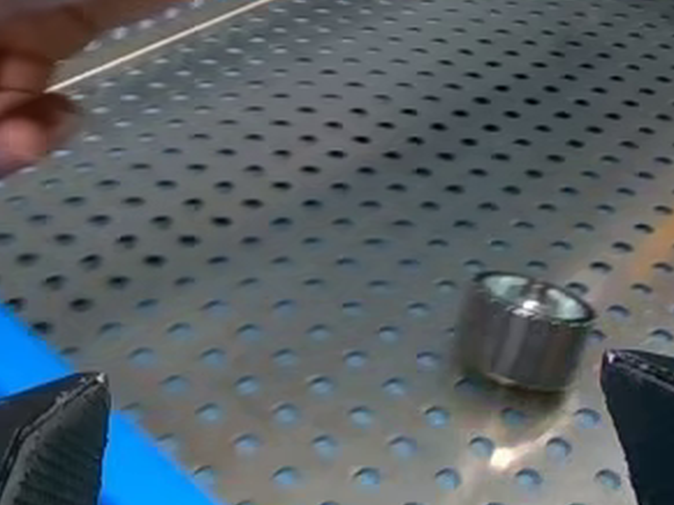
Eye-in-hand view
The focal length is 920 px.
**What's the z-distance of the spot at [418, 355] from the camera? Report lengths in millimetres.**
Maybe 275 millimeters.

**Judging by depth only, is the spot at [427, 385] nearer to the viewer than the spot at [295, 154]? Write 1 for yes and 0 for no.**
1

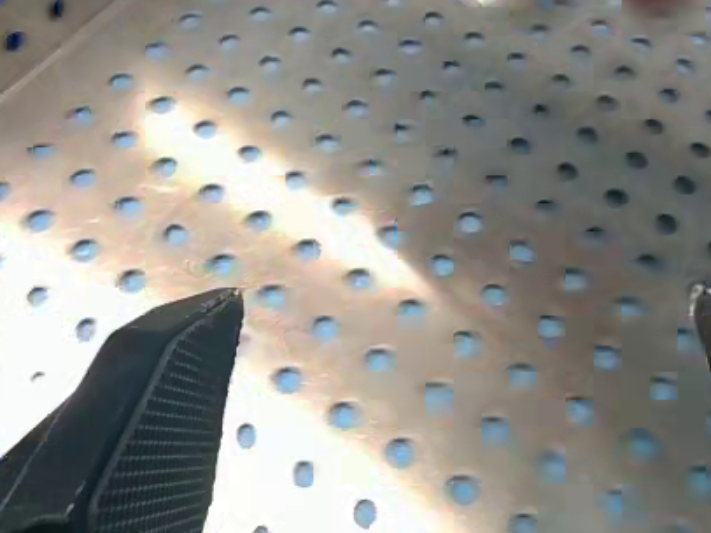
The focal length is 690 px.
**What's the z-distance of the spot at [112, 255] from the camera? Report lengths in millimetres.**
Maybe 176 millimeters.

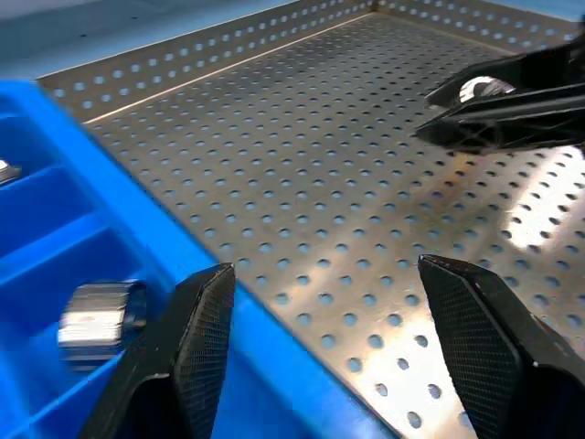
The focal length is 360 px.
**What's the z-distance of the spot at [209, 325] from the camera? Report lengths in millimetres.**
Maybe 80 millimeters.

